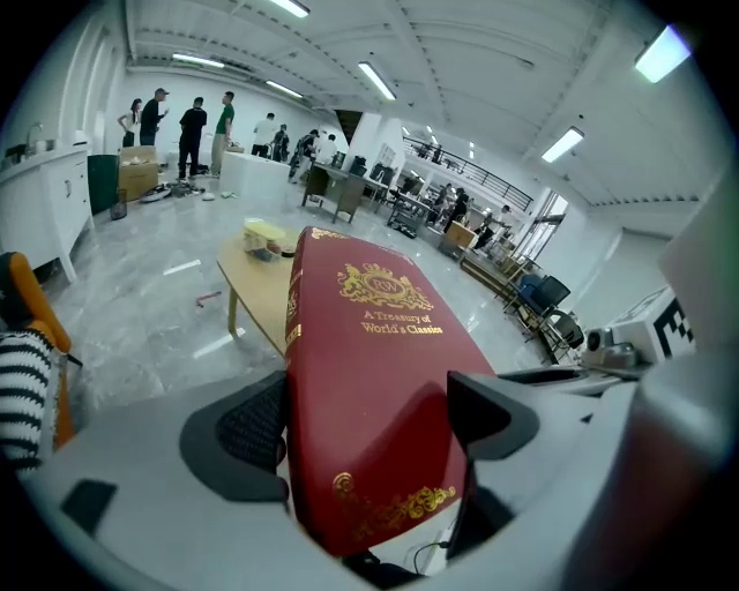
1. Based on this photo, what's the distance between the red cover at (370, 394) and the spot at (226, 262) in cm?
51.7
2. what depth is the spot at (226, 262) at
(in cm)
39.9
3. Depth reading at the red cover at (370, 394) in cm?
9.2
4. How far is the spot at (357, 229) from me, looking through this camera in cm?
266.4
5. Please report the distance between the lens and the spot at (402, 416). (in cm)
8.7
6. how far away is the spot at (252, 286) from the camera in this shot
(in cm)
37.3
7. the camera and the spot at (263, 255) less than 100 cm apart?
yes
